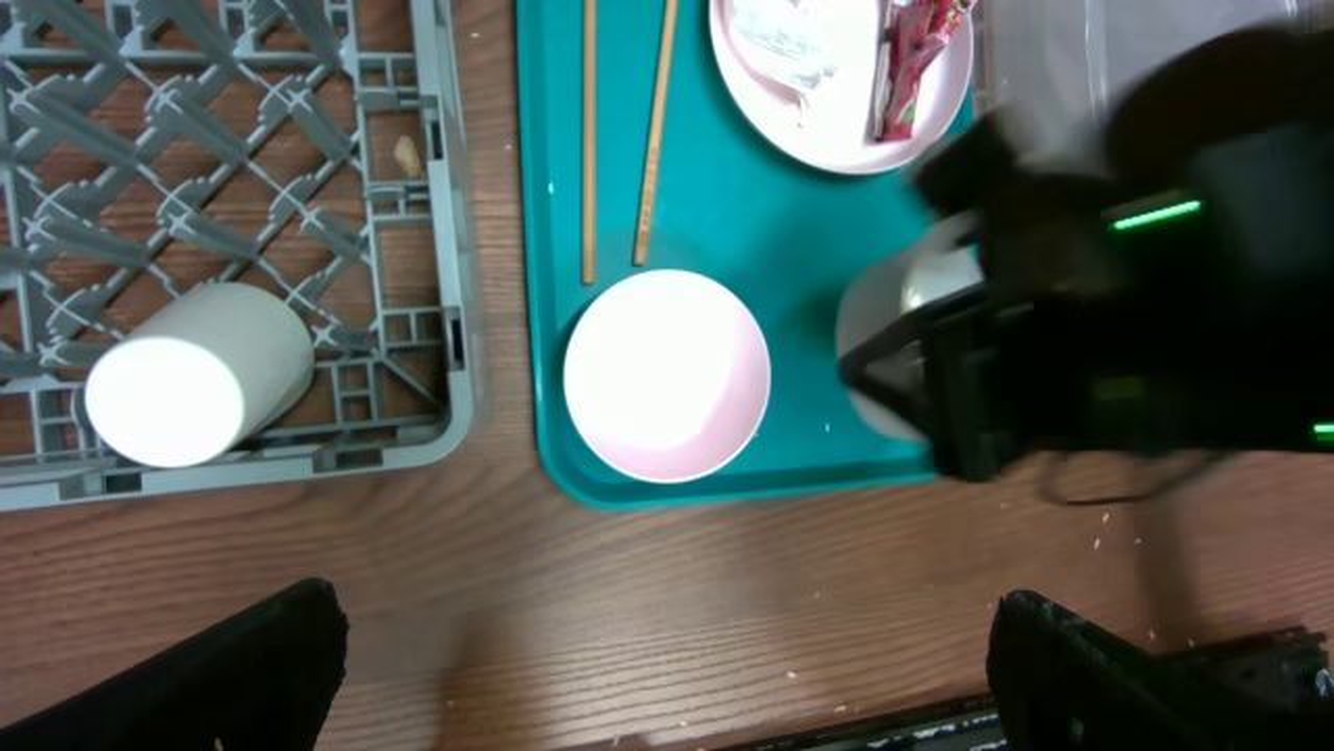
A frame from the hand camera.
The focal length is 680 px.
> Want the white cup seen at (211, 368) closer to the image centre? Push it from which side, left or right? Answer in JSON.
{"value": "left"}
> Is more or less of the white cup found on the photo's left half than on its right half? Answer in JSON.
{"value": "more"}
